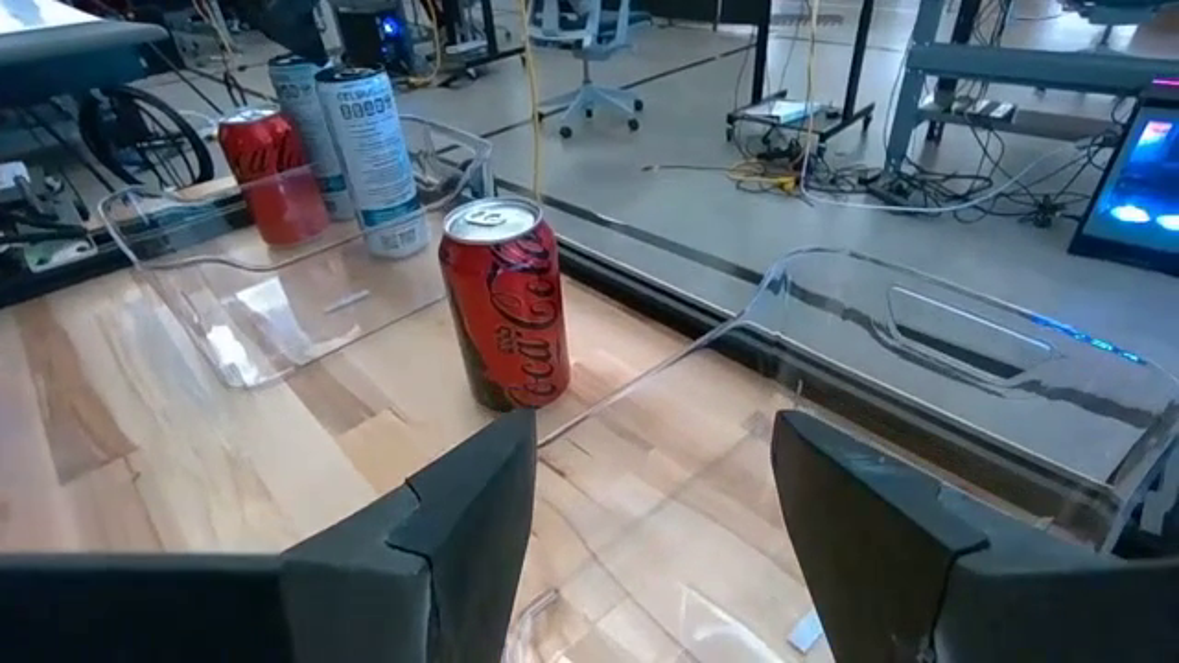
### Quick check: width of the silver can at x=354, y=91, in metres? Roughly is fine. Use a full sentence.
The real width of the silver can at x=354, y=91 is roughly 0.05 m.

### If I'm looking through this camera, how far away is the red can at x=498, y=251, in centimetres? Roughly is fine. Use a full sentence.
Looking through the camera, the red can at x=498, y=251 is about 31 cm away.

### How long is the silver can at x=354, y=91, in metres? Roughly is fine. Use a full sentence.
The longest visible dimension of the silver can at x=354, y=91 is 0.15 m.

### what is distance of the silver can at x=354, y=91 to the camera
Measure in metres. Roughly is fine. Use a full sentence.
Looking through the camera, the silver can at x=354, y=91 is about 0.46 m away.

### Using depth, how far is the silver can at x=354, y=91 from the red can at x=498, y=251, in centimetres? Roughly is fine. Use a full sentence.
The segment joining the silver can at x=354, y=91 and the red can at x=498, y=251 has a length of 25 cm.

